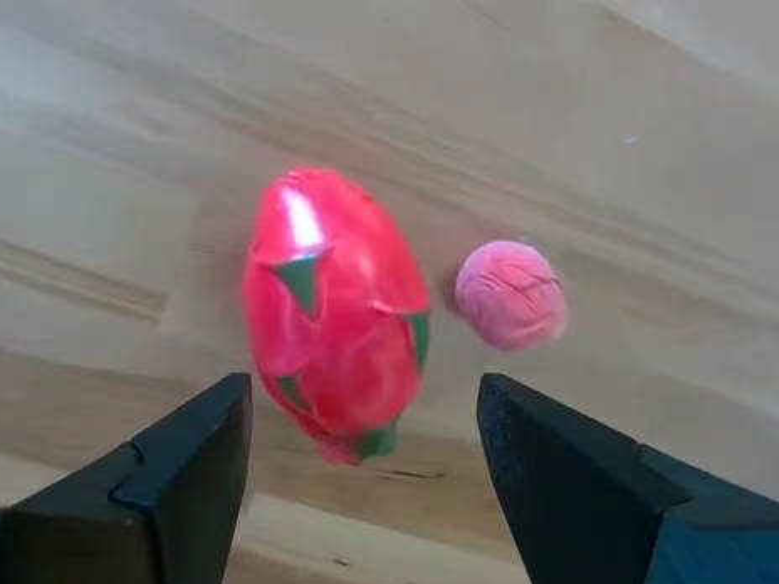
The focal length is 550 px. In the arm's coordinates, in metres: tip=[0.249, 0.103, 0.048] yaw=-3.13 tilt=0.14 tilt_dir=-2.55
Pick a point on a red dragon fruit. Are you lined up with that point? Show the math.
Red dragon fruit: at (336, 314)
Where the gripper would land: (364, 374)
Offset right in the picture ≈ -0.007 m
Offset up in the picture ≈ 0.014 m
Picture right, in the arm's axes = (cos(yaw), sin(yaw)) = (cos(-3.13), sin(-3.13)) = (-1.000, -0.012)
Picture up, in the arm's axes = (-sin(yaw), cos(yaw)) = (0.012, -1.000)
Move = offset right × picture right + offset up × picture up = -0.007 × (-1.000, -0.012) + 0.014 × (0.012, -1.000) = (0.007, -0.014) m
Goal = tip + move = (0.249, 0.103) + (0.007, -0.014) = (0.256, 0.089) m
Distance to move = √(0.007² + (-0.014)²) = 0.016 m
Lined up (within 0.02 m)? 0.016 < 0.02, so yes
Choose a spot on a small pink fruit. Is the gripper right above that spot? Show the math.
Small pink fruit: at (509, 294)
Where the gripper would land: (364, 374)
Offset right in the picture ≈ 0.043 m
Offset up in the picture ≈ 0.012 m
Picture right, in the arm's axes = (cos(yaw), sin(yaw)) = (cos(-3.13), sin(-3.13)) = (-1.000, -0.012)
Picture up, in the arm's axes = (-sin(yaw), cos(yaw)) = (0.012, -1.000)
Move = offset right × picture right + offset up × picture up = 0.043 × (-1.000, -0.012) + 0.012 × (0.012, -1.000) = (-0.043, -0.013) m
Goal = tip + move = (0.249, 0.103) + (-0.043, -0.013) = (0.206, 0.090) m
Distance to move = √((-0.043)² + (-0.013)²) = 0.045 m
Lined up (within 0.02 m)? 0.045 ≥ 0.02, so no
